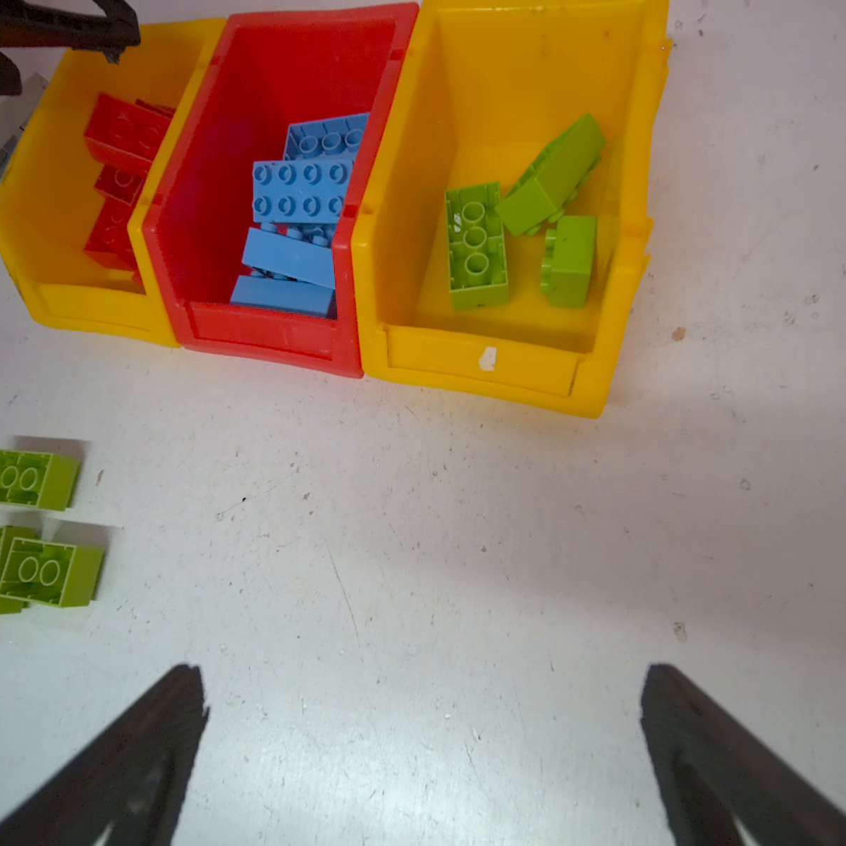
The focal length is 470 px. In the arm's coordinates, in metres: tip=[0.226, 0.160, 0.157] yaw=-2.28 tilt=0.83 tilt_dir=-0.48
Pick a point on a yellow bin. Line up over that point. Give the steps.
Yellow bin: at (507, 68)
Spot straight below the gripper: (488, 634)
Gap right in the picture ≈ 0.031 m
Gap up in the picture ≈ 0.269 m
Picture right, in the arm's axes = (cos(yaw), sin(yaw)) = (cos(-2.28), sin(-2.28)) = (-0.651, -0.759)
Picture up, in the arm's axes = (-sin(yaw), cos(yaw)) = (0.759, -0.651)
Move = gap right · picture right + gap up · picture up = 0.031 · (-0.651, -0.759) + 0.269 · (0.759, -0.651) = (0.184, -0.199) m
New position = tip + move = (0.226, 0.160) + (0.184, -0.199) = (0.410, -0.039) m
Length of the move = √(0.184² + (-0.199)²) = 0.271 m
Lined up before the move (within 0.02 m)? 0.271 ≥ 0.02, so no
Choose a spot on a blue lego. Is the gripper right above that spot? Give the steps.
Blue lego: at (290, 256)
Spot straight below the gripper: (488, 634)
Gap right in the picture ≈ -0.093 m
Gap up in the picture ≈ 0.182 m
Picture right, in the arm's axes = (cos(yaw), sin(yaw)) = (cos(-2.28), sin(-2.28)) = (-0.651, -0.759)
Picture up, in the arm's axes = (-sin(yaw), cos(yaw)) = (0.759, -0.651)
Move = gap right · picture right + gap up · picture up = -0.093 · (-0.651, -0.759) + 0.182 · (0.759, -0.651) = (0.199, -0.048) m
New position = tip + move = (0.226, 0.160) + (0.199, -0.048) = (0.425, 0.112) m
Length of the move = √(0.199² + (-0.048)²) = 0.205 m
Lined up (within 0.02 m)? 0.205 ≥ 0.02, so no
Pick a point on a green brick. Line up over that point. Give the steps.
Green brick: at (32, 480)
Spot straight below the gripper: (488, 634)
Gap right in the picture ≈ -0.281 m
Gap up in the picture ≈ 0.083 m
Picture right, in the arm's axes = (cos(yaw), sin(yaw)) = (cos(-2.28), sin(-2.28)) = (-0.651, -0.759)
Picture up, in the arm's axes = (-sin(yaw), cos(yaw)) = (0.759, -0.651)
Move = gap right · picture right + gap up · picture up = -0.281 · (-0.651, -0.759) + 0.083 · (0.759, -0.651) = (0.246, 0.159) m
New position = tip + move = (0.226, 0.160) + (0.246, 0.159) = (0.472, 0.319) m
Length of the move = √(0.246² + 0.159²) = 0.293 m
Lined up before the move (within 0.02 m)? 0.293 ≥ 0.02, so no
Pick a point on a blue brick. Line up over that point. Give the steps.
Blue brick: at (299, 189)
Spot straight below the gripper: (488, 634)
Gap right in the picture ≈ -0.090 m
Gap up in the picture ≈ 0.225 m
Picture right, in the arm's axes = (cos(yaw), sin(yaw)) = (cos(-2.28), sin(-2.28)) = (-0.651, -0.759)
Picture up, in the arm's axes = (-sin(yaw), cos(yaw)) = (0.759, -0.651)
Move = gap right · picture right + gap up · picture up = -0.090 · (-0.651, -0.759) + 0.225 · (0.759, -0.651) = (0.229, -0.078) m
New position = tip + move = (0.226, 0.160) + (0.229, -0.078) = (0.455, 0.082) m
Length of the move = √(0.229² + (-0.078)²) = 0.242 m
Lined up before the move (within 0.02 m)? 0.242 ≥ 0.02, so no
